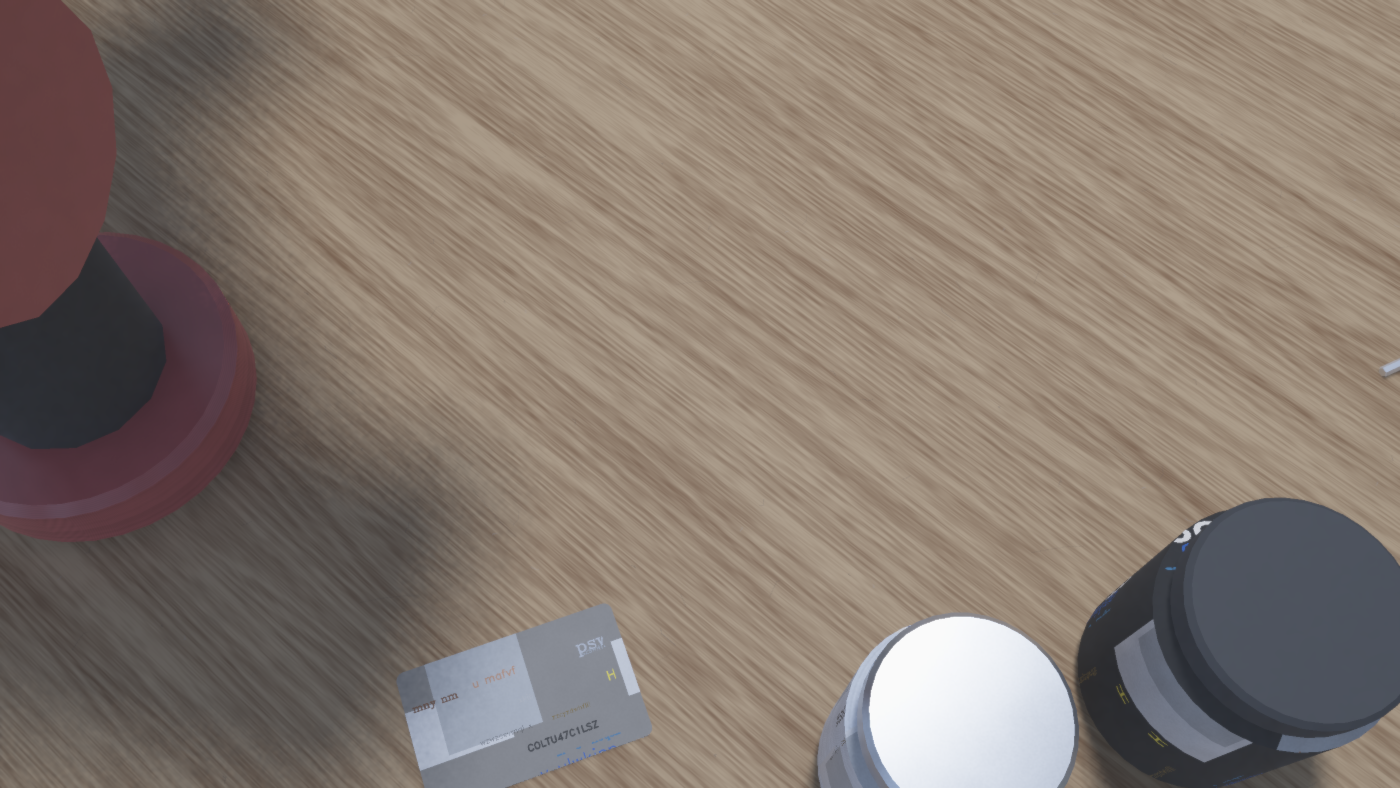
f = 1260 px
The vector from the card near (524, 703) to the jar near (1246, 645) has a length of 25.4 centimeters.
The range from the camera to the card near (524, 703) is 47.7 centimeters.
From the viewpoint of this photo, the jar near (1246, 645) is 38.8 centimeters away.
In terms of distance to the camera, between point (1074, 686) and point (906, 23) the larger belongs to point (906, 23).
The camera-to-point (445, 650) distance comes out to 48.6 centimeters.
